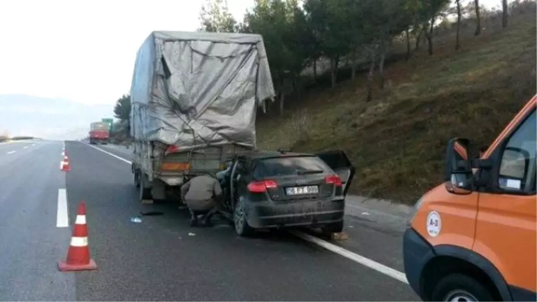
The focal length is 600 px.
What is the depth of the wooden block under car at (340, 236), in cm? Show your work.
Endpoints: (331, 237), (347, 235)
Real span ~ 25.7 cm
Apparent span = sqrt((347 - 331)**2 + (237 - 235)**2) = 16 px
Distance = focal length * real span / apparent span = 600 * 25.7 / 16 = 963.8 cm
